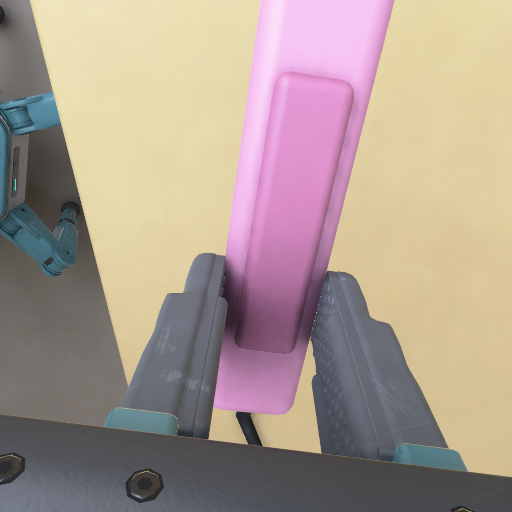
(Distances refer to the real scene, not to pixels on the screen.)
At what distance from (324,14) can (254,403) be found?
5.13 inches

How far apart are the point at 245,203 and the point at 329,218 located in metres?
0.03

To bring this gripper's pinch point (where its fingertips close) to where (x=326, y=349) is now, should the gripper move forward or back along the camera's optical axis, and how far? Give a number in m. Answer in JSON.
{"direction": "back", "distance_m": 0.023}

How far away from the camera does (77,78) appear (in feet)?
1.05

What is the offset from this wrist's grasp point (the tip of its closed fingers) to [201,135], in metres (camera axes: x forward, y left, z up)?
(0.184, 0.047, 0.108)

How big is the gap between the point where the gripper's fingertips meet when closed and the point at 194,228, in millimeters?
229

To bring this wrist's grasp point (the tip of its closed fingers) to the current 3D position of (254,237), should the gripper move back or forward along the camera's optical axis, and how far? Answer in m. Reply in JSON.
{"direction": "back", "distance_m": 0.022}

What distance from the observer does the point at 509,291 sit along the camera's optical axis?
39.1 centimetres

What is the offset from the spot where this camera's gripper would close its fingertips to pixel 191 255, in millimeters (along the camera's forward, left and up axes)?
(230, 62, 15)

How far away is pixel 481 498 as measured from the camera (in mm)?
62

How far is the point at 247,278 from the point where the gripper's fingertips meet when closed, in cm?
1.9

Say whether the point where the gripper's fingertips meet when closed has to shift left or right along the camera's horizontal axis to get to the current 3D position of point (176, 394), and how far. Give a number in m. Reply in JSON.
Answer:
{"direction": "left", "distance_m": 0.020}

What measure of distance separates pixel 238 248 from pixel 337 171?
0.126 ft

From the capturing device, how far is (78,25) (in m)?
0.31

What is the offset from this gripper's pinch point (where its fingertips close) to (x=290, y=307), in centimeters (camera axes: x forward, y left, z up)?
(-1.2, -0.6, -0.2)

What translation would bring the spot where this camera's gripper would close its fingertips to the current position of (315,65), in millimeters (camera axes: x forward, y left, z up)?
(-38, -11, 65)

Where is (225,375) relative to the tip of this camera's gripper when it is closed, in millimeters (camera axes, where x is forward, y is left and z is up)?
(6, 16, -29)

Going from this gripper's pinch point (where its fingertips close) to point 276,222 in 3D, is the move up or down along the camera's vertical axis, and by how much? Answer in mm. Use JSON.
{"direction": "up", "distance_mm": 24}

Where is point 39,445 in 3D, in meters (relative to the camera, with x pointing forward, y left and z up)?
(0.059, 0.029, -0.026)

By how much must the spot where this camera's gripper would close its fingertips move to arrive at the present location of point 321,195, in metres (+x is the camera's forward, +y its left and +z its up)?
(-0.028, -0.014, 0.032)
